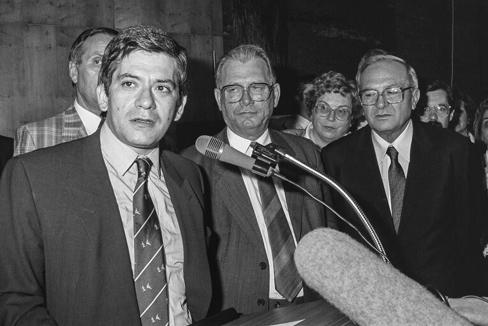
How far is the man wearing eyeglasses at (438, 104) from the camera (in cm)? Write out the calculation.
Opposite edges: (436, 80), (436, 125)
True size parallel to the image plane: about 35.9 cm
Size in the image = 125 - 80 = 45 px
Focal length: about 470 px
Distance = focal length * true size / size in the image = 470 * 35.9 / 45 = 375.0 cm
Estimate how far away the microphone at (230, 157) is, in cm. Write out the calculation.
Opposite edges: (195, 141), (275, 168)
True size parallel to the image plane: about 23.2 cm
Size in the image = sqrt((275 - 195)^2 + (168 - 141)^2) = 84 px
Distance = focal length * true size / size in the image = 470 * 23.2 / 84 = 129.8 cm
